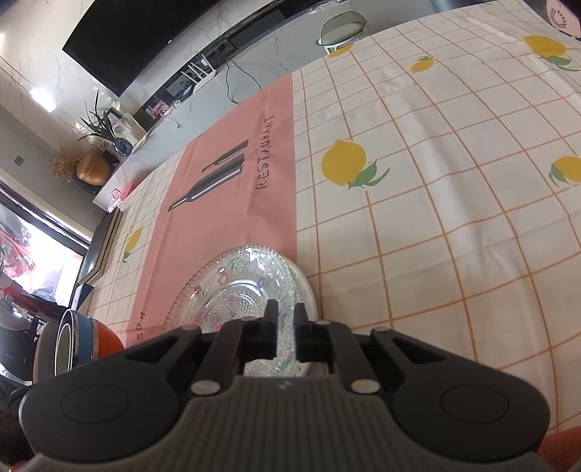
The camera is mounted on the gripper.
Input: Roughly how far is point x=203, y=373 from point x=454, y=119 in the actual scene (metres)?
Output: 0.273 m
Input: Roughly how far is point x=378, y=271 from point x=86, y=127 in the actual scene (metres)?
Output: 2.550 m
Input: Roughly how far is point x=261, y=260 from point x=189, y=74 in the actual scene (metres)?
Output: 1.887 m
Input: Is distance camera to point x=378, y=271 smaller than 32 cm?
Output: yes
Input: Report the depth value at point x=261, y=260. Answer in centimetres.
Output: 19.6 cm
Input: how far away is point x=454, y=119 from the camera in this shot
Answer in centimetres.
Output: 20.2 cm
